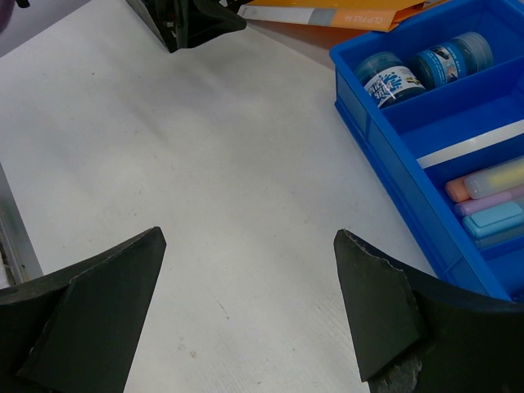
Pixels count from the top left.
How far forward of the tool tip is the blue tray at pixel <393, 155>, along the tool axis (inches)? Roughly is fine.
6 inches

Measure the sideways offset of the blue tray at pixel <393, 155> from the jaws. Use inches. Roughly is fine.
5 inches to the right

